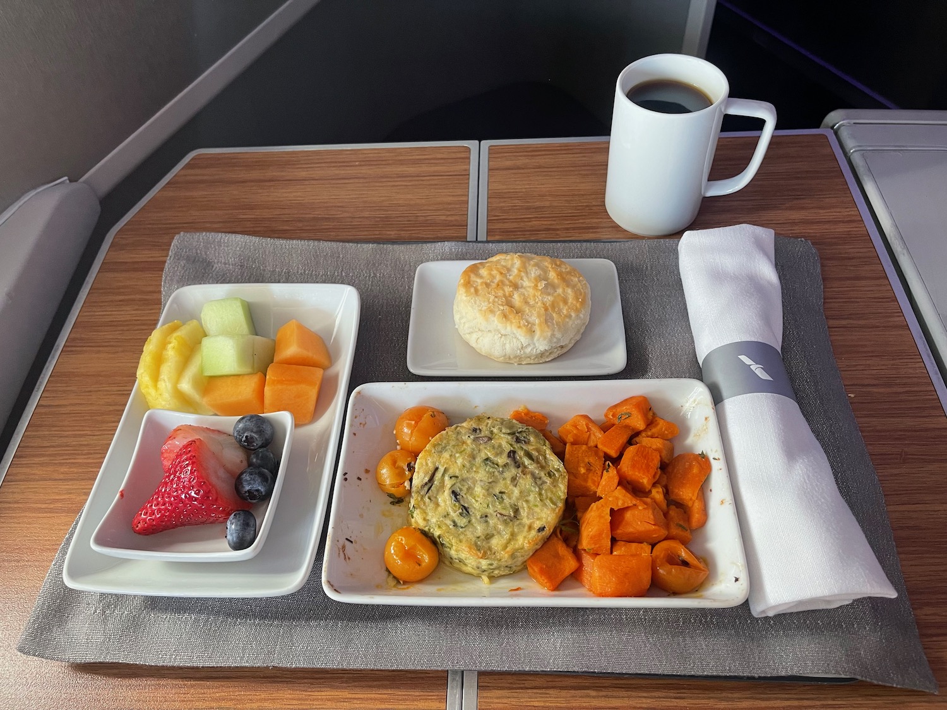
Let me know the depth of the white fruit bowl at column 149, row 479. Use cm. Leave out the unit.

43.1

Say the depth of the white cloth napkin at column 772, row 440. Use cm. Leave out the unit.

41.3

Along the viewing direction, how far away is the white coffee mug at column 672, row 147, in cm? Leave out the unit.

48.4

Guess how far the white rectangular plate at column 500, row 399 is from the lens. Use cm. Leave out the unit.

44.0

Based on this photo, what's the distance between the gray woven placemat at column 509, row 632 and the herb flecked omelette at column 488, row 494, in cm? Leave out the unit.

6.4

distance from camera to the herb flecked omelette at column 488, row 494, in cm? Leave out the unit.

39.7

Which lies at the greater depth: the surface at column 870, row 157 or the gray woven placemat at column 509, row 632?

surface at column 870, row 157

Which is the more faraway one, the surface at column 190, row 310 or the surface at column 264, row 572?

surface at column 190, row 310

